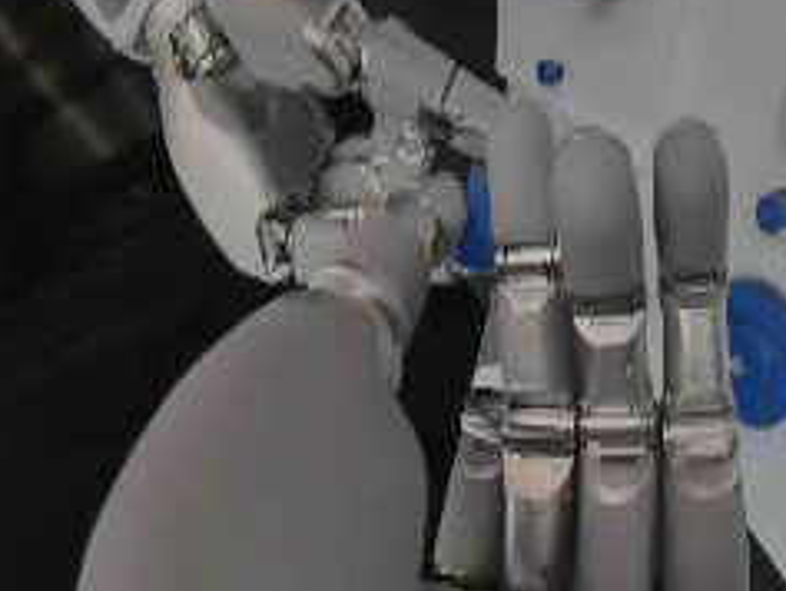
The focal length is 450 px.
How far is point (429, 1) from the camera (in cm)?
42.4
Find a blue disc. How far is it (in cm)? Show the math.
Pixel: (764, 346)
Opposite edges: (769, 280), (769, 429)
Span in the image = 429 - 280 = 149 px
Physical span ≈ 6.1 cm
Depth = focal length × physical span / span in the image = 450 × 6.1 / 149 = 18.4 cm
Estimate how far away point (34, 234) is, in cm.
114.8
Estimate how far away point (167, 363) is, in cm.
90.6
